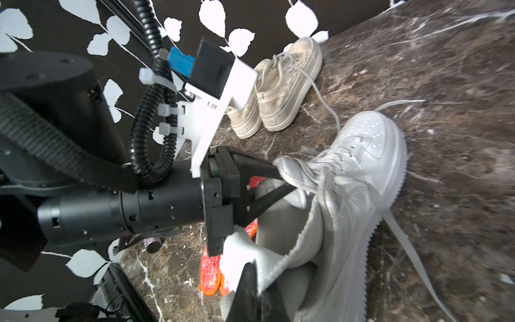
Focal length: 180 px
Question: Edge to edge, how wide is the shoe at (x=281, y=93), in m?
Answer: 0.109 m

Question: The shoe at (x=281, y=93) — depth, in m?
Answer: 0.373 m

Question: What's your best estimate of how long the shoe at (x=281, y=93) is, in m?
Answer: 0.231 m

